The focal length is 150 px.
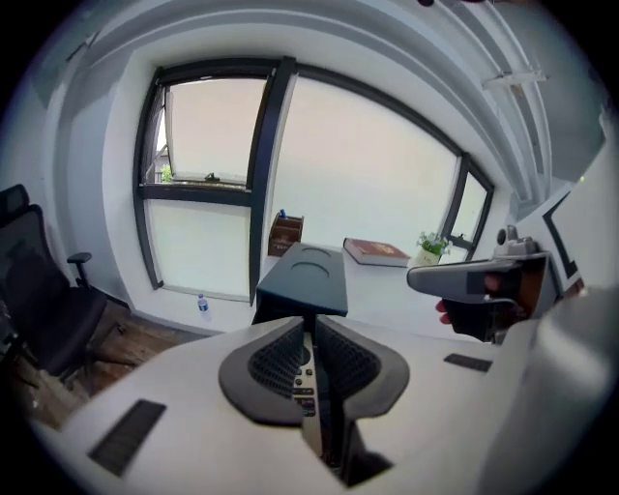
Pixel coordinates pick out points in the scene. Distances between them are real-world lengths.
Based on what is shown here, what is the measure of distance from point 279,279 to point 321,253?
0.172 metres

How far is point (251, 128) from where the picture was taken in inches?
29.76

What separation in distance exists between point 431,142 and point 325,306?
1481 mm

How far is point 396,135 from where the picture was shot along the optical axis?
2.601 feet

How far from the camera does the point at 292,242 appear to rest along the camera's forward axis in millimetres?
449

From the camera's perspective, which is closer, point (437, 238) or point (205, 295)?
point (437, 238)

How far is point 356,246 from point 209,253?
3.187ft

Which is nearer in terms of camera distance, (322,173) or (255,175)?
(255,175)

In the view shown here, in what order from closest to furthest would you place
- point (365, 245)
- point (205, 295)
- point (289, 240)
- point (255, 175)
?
point (289, 240), point (365, 245), point (255, 175), point (205, 295)

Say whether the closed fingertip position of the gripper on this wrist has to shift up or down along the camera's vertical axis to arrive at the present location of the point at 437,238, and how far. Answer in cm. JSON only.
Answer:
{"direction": "up", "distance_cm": 9.9}

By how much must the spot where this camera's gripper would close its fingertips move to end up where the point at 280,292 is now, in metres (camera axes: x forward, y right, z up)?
(0.111, -0.055, -0.018)

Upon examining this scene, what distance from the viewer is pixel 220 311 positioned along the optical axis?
0.918 meters

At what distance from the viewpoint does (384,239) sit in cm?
109.6

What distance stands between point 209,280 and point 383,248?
4.015 ft

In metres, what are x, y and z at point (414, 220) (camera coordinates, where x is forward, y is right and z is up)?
(1.081, 0.880, 0.221)

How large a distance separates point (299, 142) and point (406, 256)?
0.841 metres

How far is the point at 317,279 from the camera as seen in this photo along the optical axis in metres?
0.276

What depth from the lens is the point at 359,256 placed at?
543mm

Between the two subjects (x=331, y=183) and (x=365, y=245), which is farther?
(x=331, y=183)

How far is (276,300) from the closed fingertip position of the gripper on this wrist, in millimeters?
131

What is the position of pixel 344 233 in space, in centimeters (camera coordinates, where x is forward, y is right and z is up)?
(102.2, 24.3, 9.6)

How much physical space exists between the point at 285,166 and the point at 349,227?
58.5 cm

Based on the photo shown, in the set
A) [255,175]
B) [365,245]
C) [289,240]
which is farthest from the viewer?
[255,175]

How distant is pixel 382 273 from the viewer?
1.659ft

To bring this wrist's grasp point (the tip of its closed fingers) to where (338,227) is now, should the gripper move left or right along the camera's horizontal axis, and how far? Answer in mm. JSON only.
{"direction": "right", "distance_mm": 189}

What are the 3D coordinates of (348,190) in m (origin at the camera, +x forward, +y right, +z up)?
(0.908, 0.248, 0.368)

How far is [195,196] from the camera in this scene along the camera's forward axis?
71.3 centimetres
